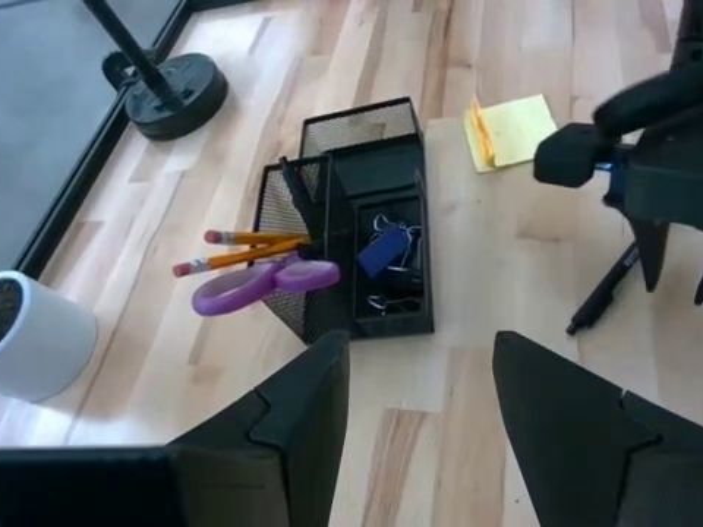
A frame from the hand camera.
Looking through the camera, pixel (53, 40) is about 291.3 cm away.
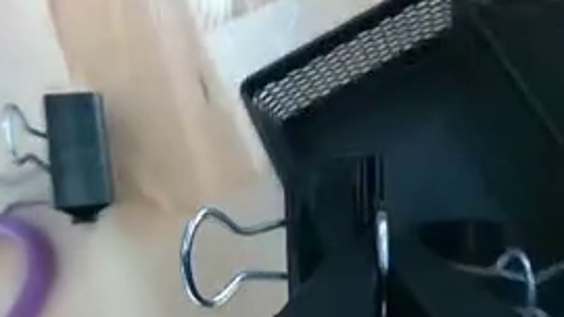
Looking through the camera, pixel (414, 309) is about 8.1 cm away.
